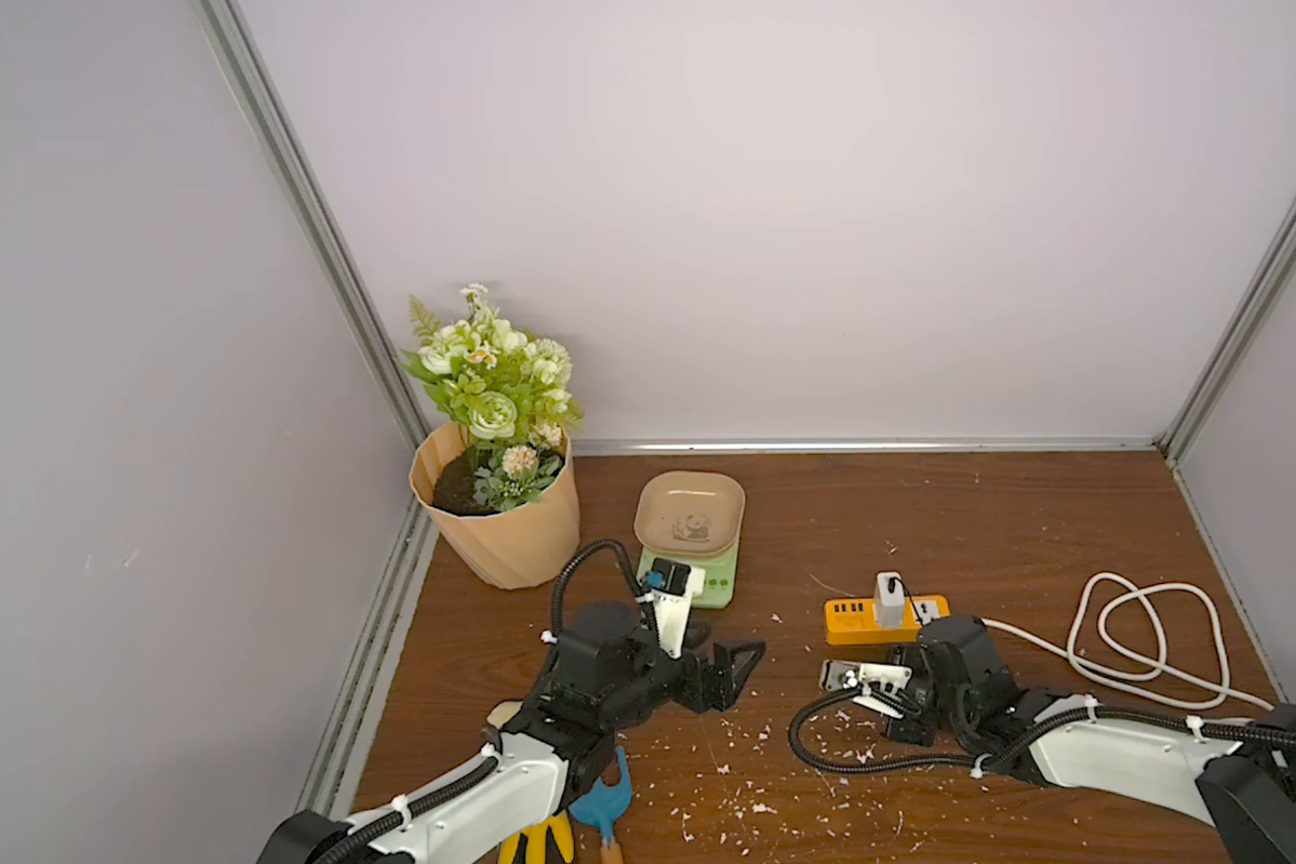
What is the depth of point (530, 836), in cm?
83.6
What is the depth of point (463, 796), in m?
0.534
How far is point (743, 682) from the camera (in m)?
0.781
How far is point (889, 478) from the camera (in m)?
1.203
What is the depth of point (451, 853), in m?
0.508
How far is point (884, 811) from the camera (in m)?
0.876
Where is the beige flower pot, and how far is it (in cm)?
(509, 506), 92.1 cm
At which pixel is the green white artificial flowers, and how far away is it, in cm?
(507, 395), 91.8 cm
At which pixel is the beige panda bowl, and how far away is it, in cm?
(679, 514), 110.3 cm
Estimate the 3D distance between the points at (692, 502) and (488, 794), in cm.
58.9
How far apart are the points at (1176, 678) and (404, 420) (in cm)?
112.6
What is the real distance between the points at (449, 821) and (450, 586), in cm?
61.8
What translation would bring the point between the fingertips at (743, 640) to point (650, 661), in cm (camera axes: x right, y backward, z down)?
-8.8, 9.2, 0.5
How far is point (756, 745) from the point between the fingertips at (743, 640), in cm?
15.6
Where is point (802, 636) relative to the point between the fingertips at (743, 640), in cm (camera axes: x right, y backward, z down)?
7.4, -16.9, 2.1
